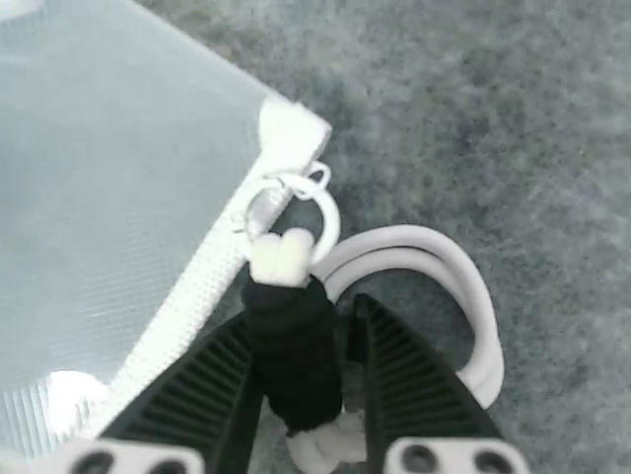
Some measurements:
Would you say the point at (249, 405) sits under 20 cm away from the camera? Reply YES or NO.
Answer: YES
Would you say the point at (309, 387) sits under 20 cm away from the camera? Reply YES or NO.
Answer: YES
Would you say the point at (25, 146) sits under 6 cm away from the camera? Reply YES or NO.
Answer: NO
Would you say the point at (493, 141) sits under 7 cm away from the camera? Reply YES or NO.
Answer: NO
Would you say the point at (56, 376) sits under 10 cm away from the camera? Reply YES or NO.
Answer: NO
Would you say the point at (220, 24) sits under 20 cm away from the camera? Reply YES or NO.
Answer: YES
